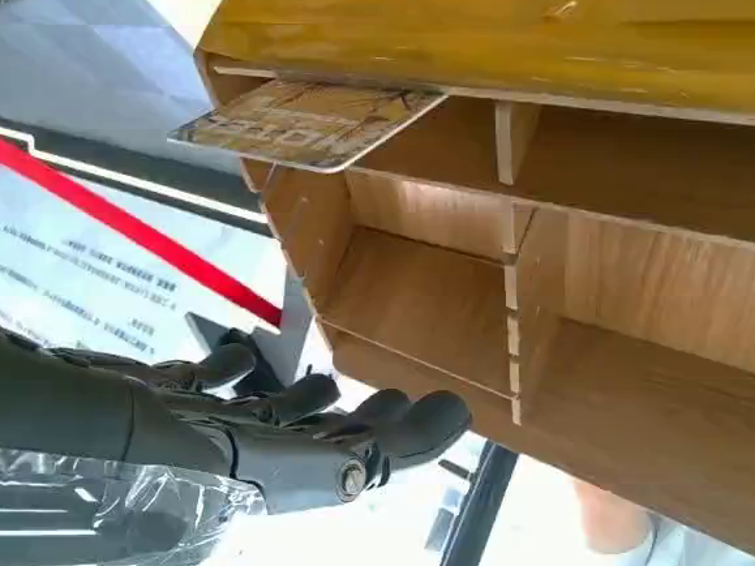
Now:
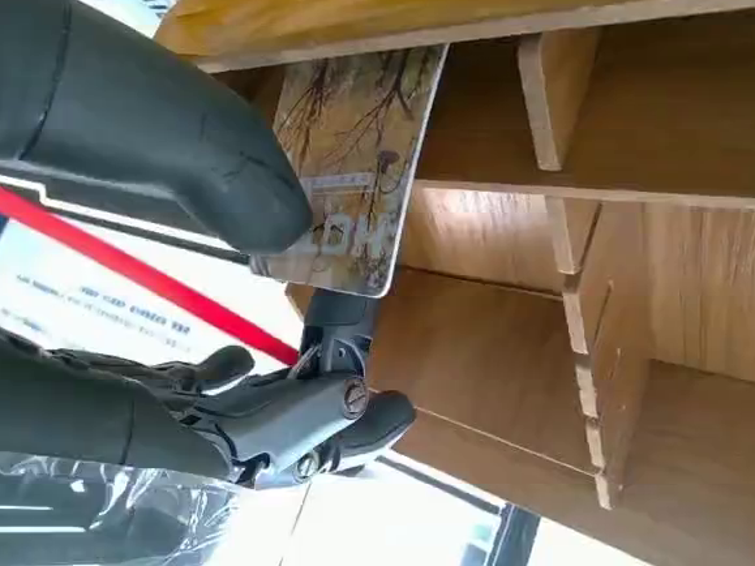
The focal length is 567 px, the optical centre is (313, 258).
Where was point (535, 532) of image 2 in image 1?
[500, 498]
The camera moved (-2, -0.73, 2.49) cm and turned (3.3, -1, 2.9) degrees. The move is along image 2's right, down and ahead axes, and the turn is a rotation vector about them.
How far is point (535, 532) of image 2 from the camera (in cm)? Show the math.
Same point in image 1: (500, 498)
Lens distortion: small
Corrected for the turn = (500, 498) rotated by (-3.3, 1, -2.9) degrees = (529, 529)
Shift in x = 529 - 535 = -6 px, too small to triangulate
Depth by eye ≈ 296.4 cm
